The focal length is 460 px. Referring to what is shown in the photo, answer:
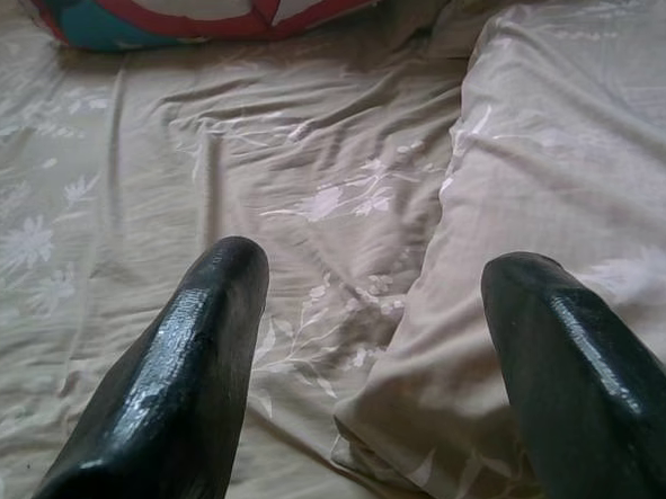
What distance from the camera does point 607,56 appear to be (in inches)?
18.21

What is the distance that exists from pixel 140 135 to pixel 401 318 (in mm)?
502

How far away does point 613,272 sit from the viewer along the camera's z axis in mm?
303

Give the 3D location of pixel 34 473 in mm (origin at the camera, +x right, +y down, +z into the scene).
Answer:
(-256, 192, 393)

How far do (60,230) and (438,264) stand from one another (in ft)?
1.591

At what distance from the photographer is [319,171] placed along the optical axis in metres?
0.584

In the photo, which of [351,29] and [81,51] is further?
[81,51]

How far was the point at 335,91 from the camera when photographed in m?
0.681

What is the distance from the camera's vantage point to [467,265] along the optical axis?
1.141 feet

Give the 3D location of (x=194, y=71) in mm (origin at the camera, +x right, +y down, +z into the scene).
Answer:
(-239, -308, 777)

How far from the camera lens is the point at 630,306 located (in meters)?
0.283

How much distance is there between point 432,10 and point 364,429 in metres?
0.633

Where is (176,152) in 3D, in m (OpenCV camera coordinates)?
(-0.224, -0.139, 0.648)

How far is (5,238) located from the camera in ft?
1.930

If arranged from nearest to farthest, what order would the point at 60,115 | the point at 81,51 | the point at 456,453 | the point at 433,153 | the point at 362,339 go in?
the point at 456,453 < the point at 362,339 < the point at 433,153 < the point at 60,115 < the point at 81,51

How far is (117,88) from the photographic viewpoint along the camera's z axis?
0.783m

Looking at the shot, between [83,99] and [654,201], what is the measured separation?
838 millimetres

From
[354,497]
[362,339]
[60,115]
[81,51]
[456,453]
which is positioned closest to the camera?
[456,453]

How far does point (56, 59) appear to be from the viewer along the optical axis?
88.7cm

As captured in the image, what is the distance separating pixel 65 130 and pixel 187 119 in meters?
0.213

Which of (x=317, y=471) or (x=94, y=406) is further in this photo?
(x=317, y=471)

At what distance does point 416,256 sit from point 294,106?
0.334 meters

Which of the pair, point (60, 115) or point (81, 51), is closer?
point (60, 115)
